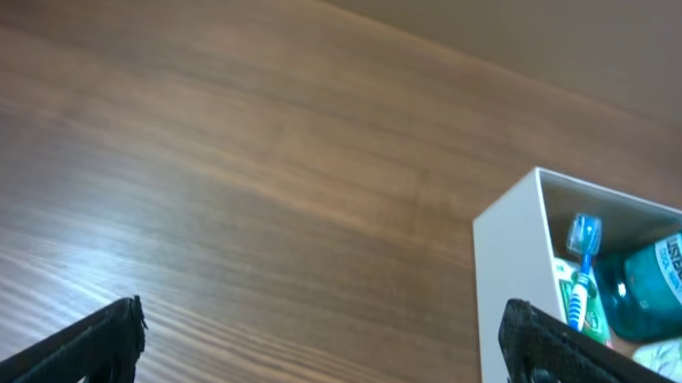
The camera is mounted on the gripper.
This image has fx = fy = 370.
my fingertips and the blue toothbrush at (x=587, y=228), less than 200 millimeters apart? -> No
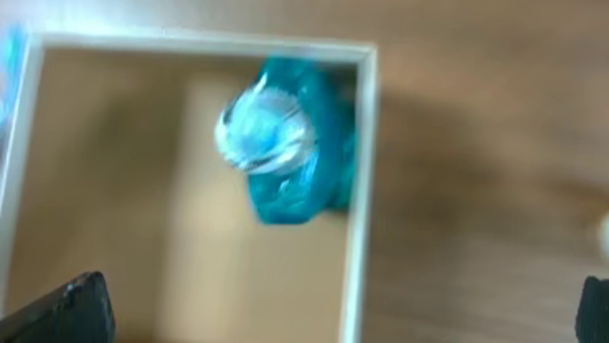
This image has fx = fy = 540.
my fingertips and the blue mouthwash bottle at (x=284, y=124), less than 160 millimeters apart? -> Yes
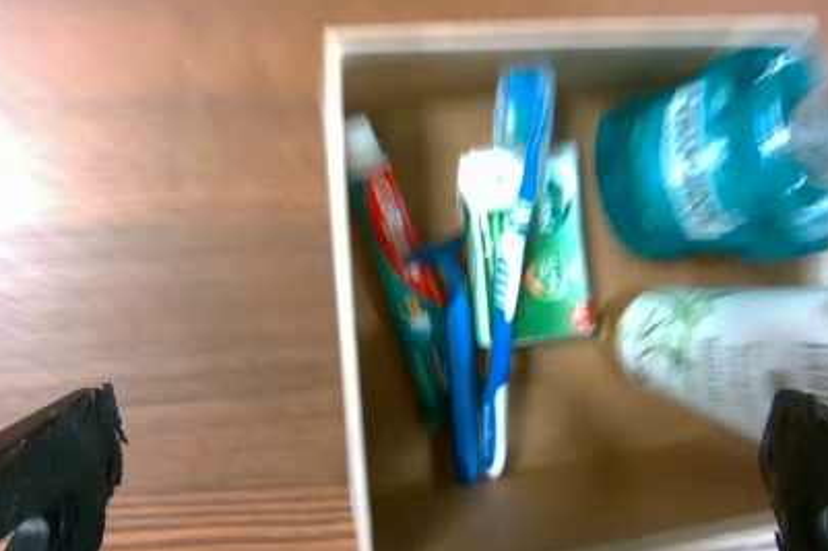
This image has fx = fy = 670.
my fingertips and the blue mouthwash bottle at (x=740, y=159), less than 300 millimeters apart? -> Yes
